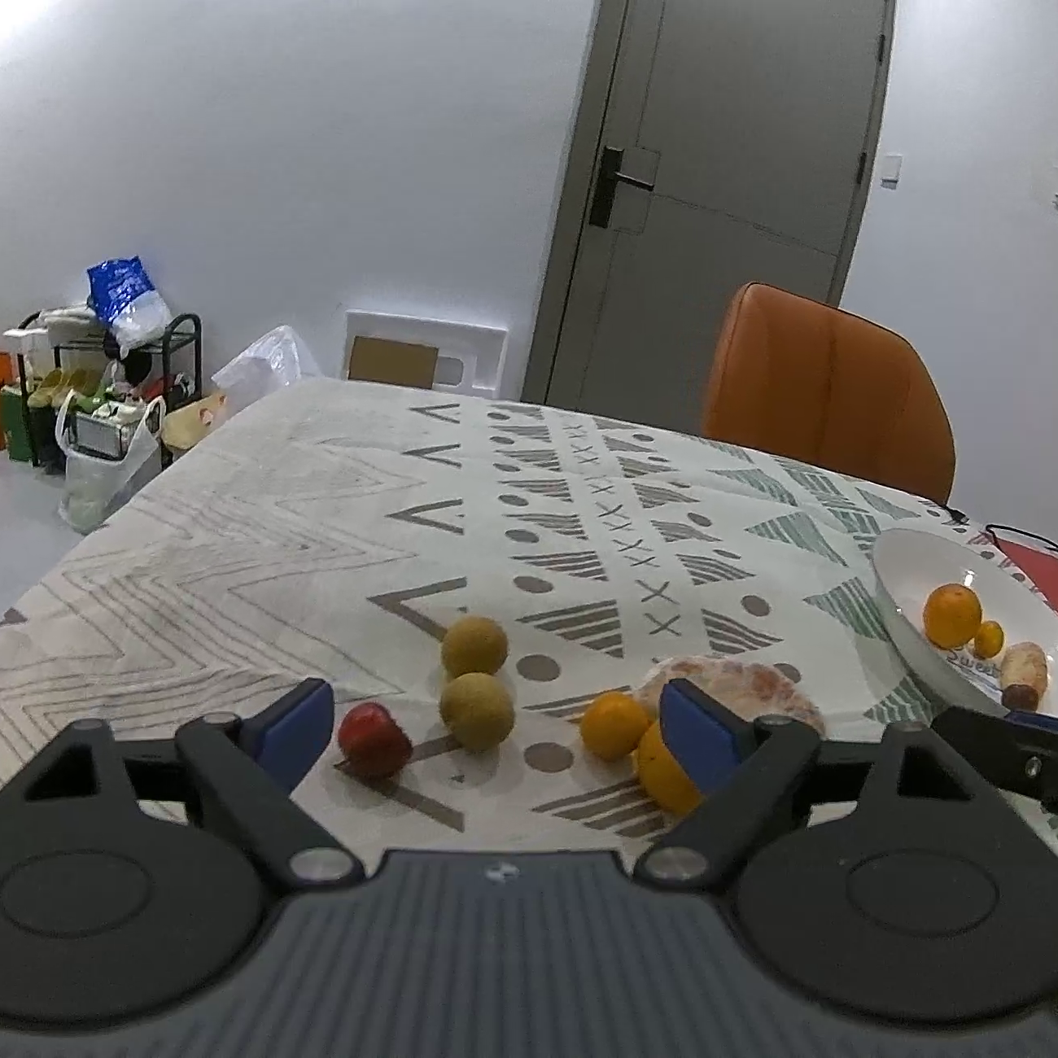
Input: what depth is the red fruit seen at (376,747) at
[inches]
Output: 7.1 in
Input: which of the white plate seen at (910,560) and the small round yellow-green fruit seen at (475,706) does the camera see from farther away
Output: the white plate
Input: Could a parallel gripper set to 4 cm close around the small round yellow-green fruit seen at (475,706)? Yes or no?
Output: yes
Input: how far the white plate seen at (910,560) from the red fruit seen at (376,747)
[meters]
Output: 0.359 m
